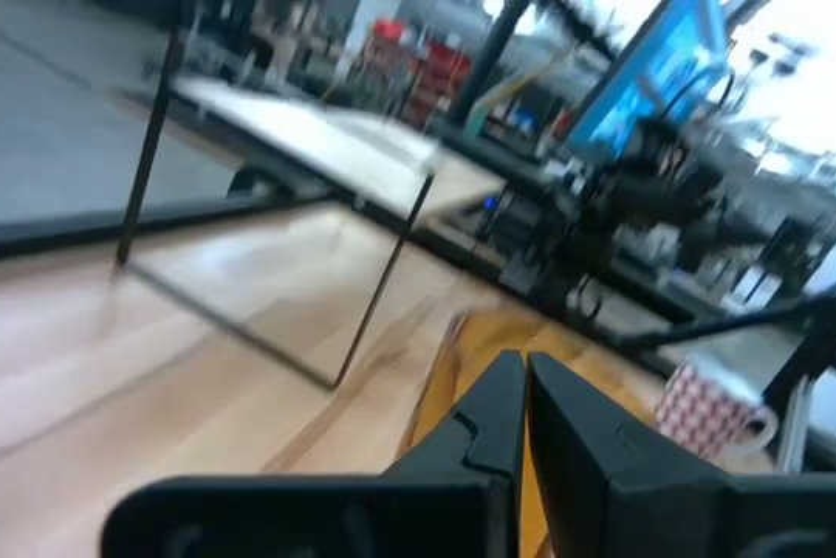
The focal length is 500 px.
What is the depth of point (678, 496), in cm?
4.2
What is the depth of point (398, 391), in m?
0.445
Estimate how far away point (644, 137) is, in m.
0.633
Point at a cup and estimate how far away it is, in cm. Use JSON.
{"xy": [711, 403], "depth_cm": 50.0}
